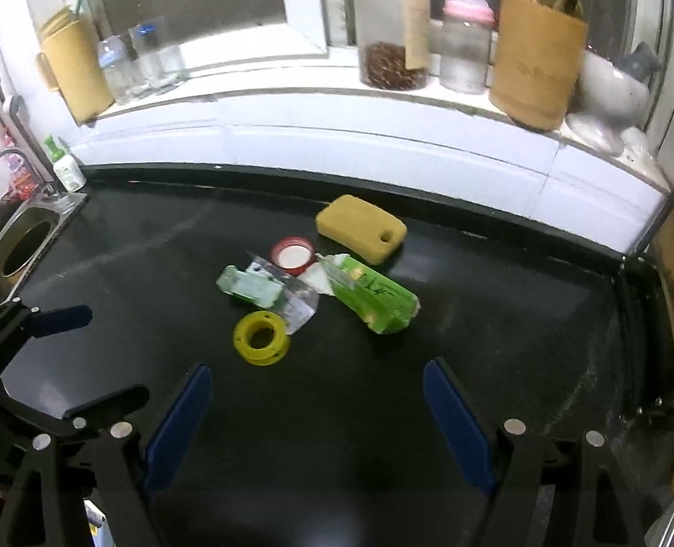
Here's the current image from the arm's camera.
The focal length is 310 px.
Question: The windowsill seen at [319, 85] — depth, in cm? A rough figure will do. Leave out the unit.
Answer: 32

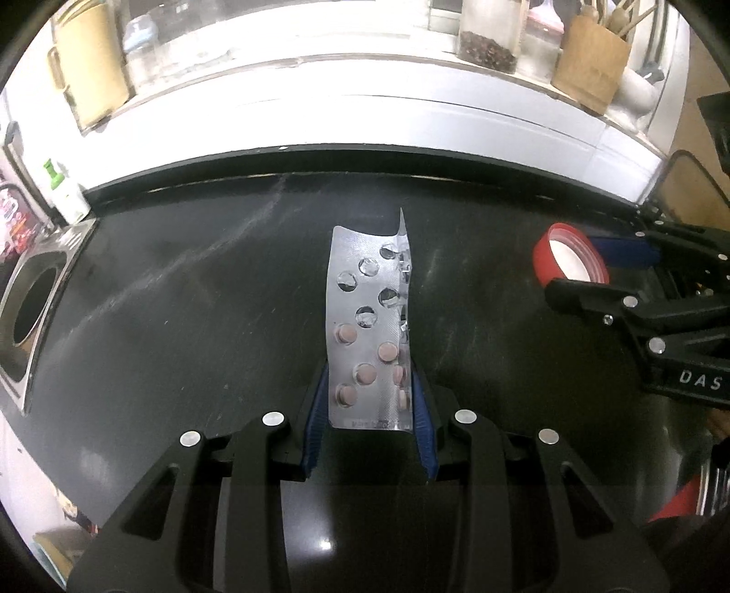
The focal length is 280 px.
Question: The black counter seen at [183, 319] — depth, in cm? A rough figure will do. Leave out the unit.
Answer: 24

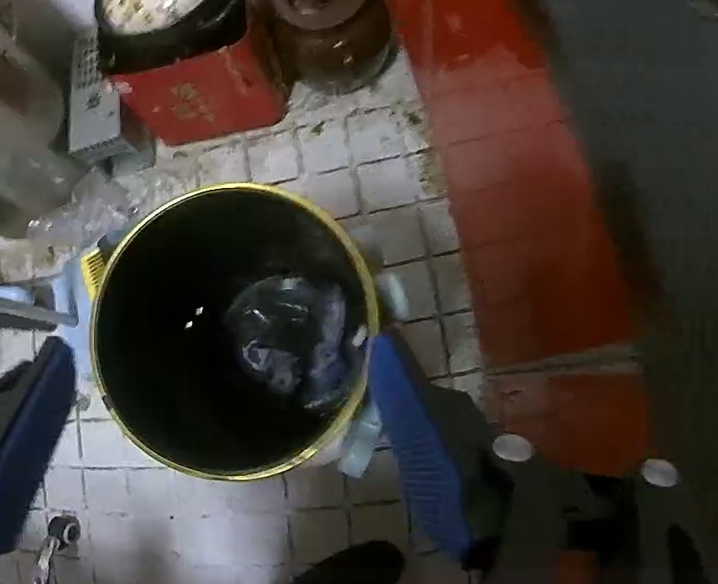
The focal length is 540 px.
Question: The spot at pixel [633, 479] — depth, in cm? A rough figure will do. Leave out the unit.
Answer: 8

